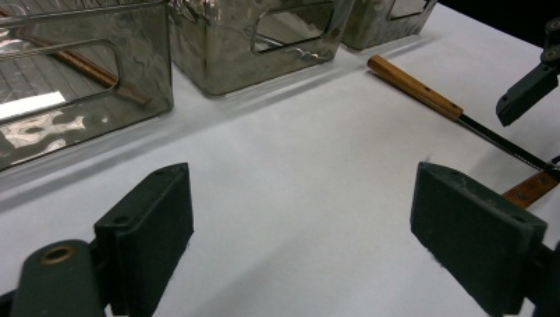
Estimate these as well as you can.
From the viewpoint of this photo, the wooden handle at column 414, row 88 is 27.8 cm away.
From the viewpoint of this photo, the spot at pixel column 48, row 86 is 20.0 cm away.
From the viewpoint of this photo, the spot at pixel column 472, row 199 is 7.5 cm away.
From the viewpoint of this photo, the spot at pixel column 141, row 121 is 19.6 cm away.
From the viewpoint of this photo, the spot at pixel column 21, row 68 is 20.6 cm away.
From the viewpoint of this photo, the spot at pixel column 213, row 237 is 15.4 cm away.
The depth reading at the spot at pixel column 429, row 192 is 8.9 cm.
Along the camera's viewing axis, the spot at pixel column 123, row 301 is 6.6 cm out.
